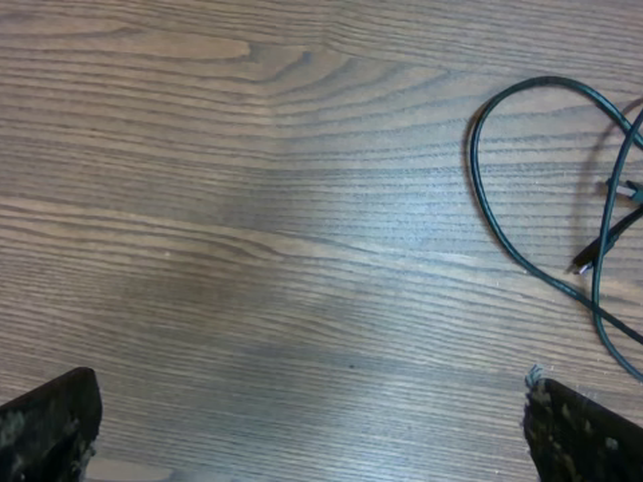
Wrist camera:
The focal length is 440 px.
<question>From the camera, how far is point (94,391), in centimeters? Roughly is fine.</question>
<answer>around 9 centimeters</answer>
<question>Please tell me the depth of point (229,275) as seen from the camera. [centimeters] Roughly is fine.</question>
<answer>around 28 centimeters</answer>
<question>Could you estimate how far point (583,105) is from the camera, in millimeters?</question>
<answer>around 283 millimeters</answer>
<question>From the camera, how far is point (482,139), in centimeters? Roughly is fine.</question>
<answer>around 28 centimeters</answer>
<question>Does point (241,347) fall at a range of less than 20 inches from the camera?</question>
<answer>yes</answer>
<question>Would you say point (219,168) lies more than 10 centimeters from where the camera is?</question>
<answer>yes</answer>
